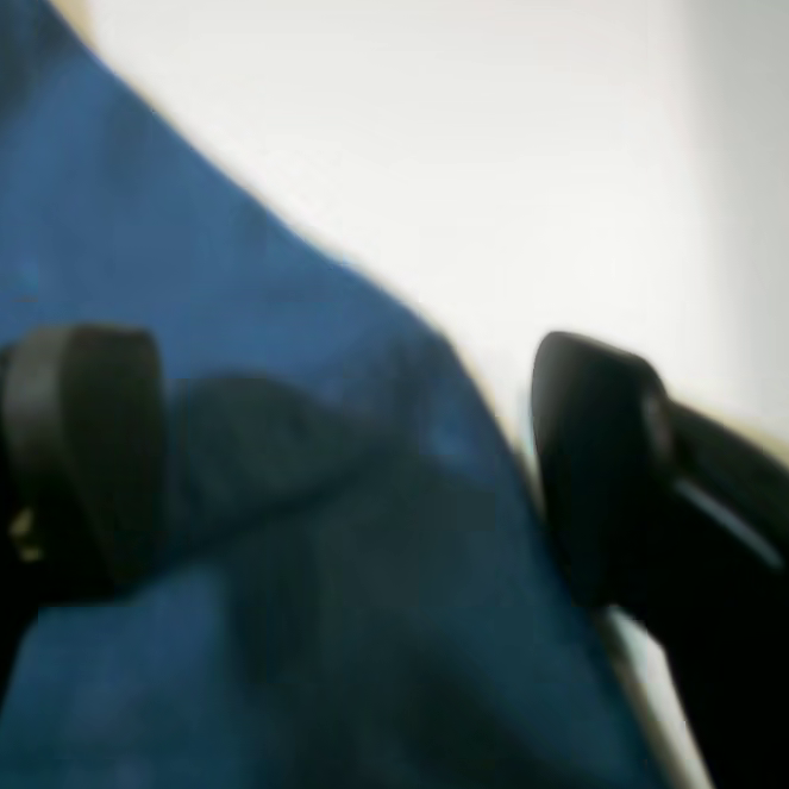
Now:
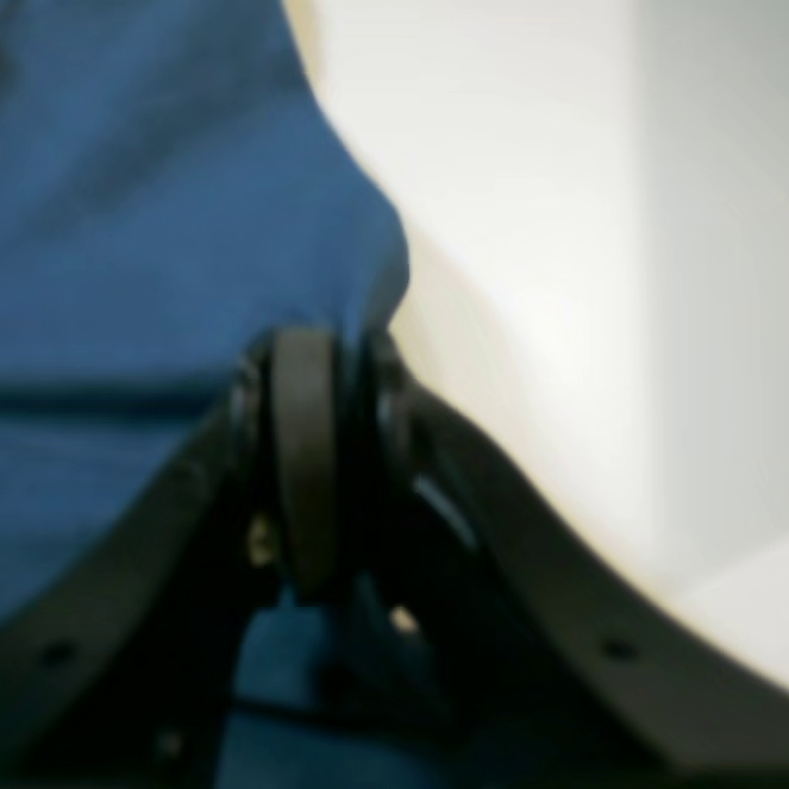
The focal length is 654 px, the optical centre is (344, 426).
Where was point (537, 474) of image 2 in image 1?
hidden
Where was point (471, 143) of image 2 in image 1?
[465, 143]
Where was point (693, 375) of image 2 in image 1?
out of view
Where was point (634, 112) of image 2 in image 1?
[678, 53]
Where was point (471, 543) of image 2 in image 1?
on the gripper
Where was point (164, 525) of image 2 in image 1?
on the gripper
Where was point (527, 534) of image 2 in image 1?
on the gripper
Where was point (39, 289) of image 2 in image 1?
out of view
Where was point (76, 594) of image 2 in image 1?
on the gripper
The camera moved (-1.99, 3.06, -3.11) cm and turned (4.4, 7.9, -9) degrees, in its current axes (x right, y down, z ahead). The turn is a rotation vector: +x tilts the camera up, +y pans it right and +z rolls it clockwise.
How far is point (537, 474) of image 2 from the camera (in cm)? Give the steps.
Same point in image 1: hidden, so can't triangulate
Depth by eye: about 14.6 cm
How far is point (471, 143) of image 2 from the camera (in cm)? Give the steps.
Same point in image 1: (465, 143)
Lens distortion: small
Without the rotation = (465, 143) rotated by (-4.4, -7.9, 9) degrees = (408, 220)
Parallax in y = 220 - 143 = 77 px
Pixels from centre = 220 - 426 = -206 px
Depth = (focal length * move down - pixels from centre * move ahead) / parallax = (654 * 3.06 - (-206) * (-3.11)) / 77 = (2001.24 - 640.66) / 77 = 1360.58 / 77 = 17.7 cm
